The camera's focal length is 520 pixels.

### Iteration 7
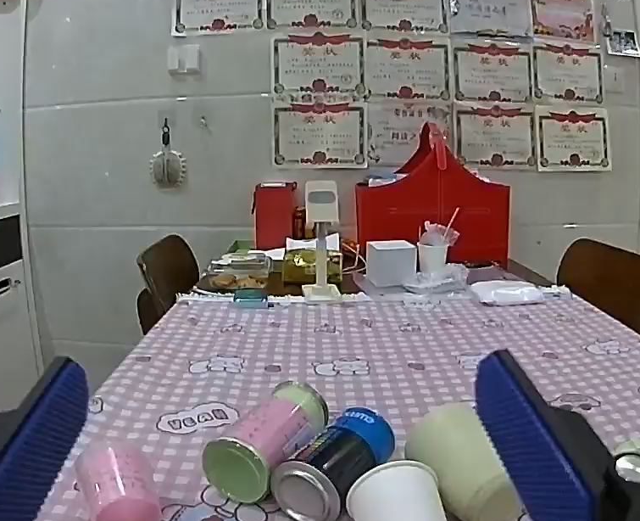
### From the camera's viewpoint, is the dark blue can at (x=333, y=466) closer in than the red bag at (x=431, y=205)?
yes

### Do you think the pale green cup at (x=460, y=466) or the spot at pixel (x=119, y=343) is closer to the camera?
the pale green cup at (x=460, y=466)

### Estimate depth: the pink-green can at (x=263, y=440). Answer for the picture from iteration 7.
42.2 centimetres

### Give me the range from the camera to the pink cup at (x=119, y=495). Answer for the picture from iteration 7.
34.1 centimetres


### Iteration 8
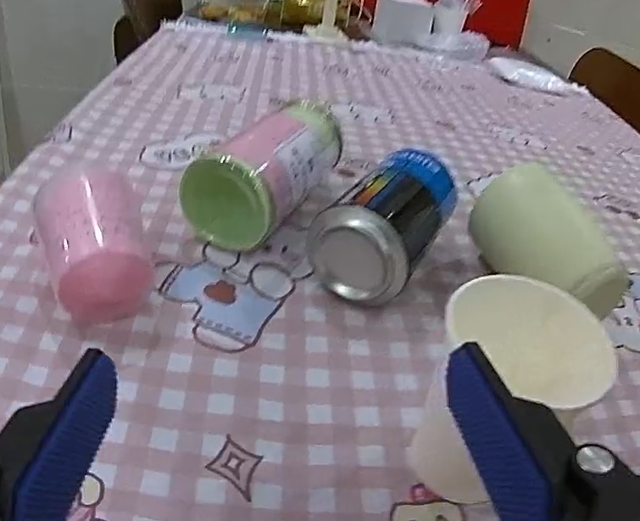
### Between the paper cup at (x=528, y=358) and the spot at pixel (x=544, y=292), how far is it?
2.9 centimetres

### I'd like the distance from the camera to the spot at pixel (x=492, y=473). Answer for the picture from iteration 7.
35.8 centimetres


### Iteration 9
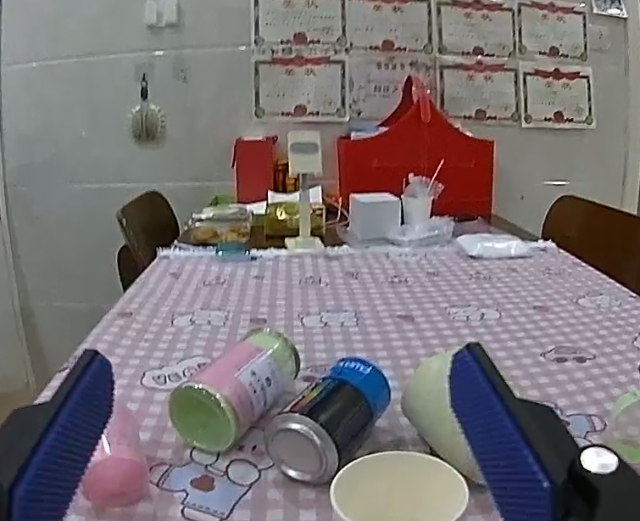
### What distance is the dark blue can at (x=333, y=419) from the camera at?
37.5 centimetres

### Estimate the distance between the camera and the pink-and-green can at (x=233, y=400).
40.6 centimetres

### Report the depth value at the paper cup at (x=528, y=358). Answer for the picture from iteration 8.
21.4 centimetres

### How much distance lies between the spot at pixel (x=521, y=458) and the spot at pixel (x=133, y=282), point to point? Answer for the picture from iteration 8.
22.2 centimetres


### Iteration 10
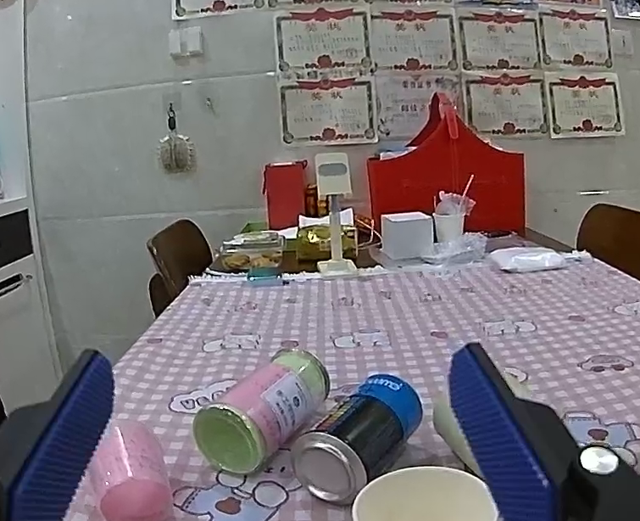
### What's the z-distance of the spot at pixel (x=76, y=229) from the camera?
151.8 centimetres

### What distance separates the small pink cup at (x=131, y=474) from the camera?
32.3 centimetres

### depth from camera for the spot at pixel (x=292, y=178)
133.4 centimetres

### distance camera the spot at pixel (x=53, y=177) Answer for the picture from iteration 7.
148.8 centimetres

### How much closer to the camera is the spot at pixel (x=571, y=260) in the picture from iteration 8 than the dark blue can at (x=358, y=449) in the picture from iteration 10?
6.1 centimetres

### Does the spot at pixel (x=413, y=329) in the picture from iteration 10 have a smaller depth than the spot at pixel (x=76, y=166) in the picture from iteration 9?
yes

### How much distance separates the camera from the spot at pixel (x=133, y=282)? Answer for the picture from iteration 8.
26.1 centimetres

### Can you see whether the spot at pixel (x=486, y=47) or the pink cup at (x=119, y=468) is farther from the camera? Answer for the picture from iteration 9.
the spot at pixel (x=486, y=47)

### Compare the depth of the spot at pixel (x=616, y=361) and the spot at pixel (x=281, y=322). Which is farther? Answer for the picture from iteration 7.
the spot at pixel (x=281, y=322)

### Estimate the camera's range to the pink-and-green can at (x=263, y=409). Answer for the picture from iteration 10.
40.5 centimetres

